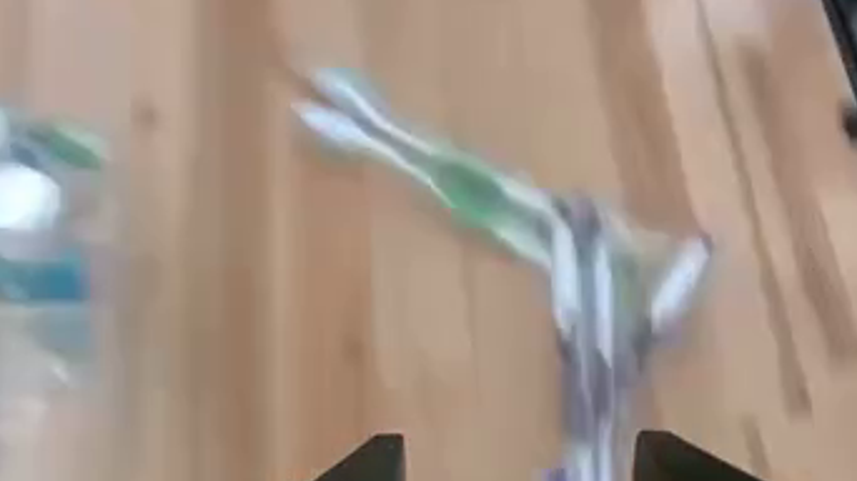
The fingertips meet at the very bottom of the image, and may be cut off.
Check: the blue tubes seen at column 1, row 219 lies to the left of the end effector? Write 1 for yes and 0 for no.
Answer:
1
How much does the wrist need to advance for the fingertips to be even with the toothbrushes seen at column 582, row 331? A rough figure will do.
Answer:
Roughly 256 millimeters
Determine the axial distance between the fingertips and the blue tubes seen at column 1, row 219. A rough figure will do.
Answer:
Roughly 225 millimeters
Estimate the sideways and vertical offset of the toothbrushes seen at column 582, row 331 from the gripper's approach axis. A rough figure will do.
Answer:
47 millimeters to the right / 75 millimeters down
